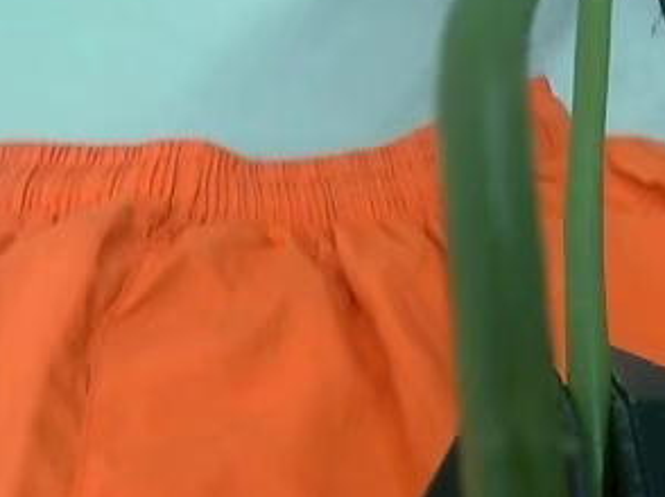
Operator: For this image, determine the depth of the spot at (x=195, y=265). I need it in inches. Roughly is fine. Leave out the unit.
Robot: 10
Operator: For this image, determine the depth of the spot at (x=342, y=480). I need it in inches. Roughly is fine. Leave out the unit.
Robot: 9
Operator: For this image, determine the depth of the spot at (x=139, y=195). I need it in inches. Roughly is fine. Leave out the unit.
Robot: 11
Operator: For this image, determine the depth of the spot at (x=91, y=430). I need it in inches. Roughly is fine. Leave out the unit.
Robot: 9
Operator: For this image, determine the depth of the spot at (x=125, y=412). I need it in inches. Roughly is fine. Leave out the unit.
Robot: 9
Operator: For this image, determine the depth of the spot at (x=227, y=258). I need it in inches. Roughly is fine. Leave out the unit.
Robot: 10
